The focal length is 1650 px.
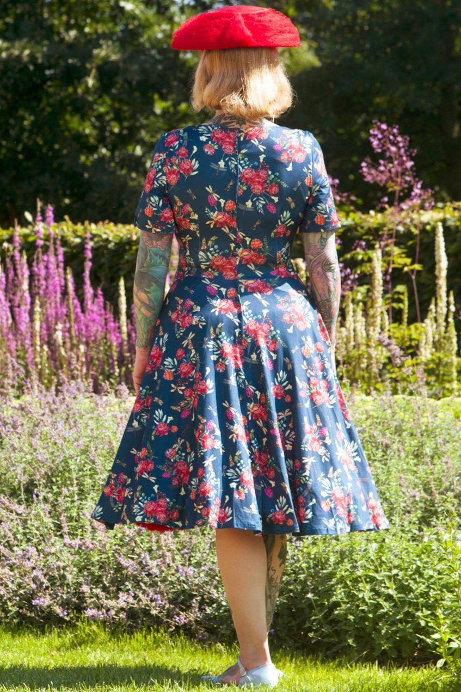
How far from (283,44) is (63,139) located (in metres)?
30.0

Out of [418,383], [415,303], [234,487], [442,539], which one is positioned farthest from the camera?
[415,303]

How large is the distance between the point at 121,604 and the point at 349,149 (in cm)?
2763

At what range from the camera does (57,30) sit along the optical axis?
3431 cm

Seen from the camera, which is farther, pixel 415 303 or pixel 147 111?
pixel 147 111

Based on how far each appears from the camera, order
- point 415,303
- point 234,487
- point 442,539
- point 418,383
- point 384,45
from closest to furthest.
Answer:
point 234,487
point 442,539
point 418,383
point 415,303
point 384,45

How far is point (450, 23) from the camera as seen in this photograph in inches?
1208

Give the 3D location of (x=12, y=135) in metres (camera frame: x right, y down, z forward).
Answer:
(-4.53, -4.38, 34.25)

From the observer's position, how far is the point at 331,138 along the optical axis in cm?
3303

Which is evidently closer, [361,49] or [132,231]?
[132,231]

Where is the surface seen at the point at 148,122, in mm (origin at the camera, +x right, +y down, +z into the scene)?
(-1758, -4806, 35500)

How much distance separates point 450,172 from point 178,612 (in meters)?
28.2

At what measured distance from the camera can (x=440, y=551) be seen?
5.89m

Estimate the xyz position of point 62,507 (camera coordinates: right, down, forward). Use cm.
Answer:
(-72, 69, 708)

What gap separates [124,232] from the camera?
1584 centimetres

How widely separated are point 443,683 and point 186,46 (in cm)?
205

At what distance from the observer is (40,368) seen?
12.2 meters

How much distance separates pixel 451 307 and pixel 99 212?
20.8 m

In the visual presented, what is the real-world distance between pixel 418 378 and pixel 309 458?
4.60 m

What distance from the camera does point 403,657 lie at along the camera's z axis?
589 cm

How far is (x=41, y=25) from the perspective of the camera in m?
33.6

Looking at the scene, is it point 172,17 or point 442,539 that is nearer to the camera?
point 442,539

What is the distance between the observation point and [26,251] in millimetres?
16641
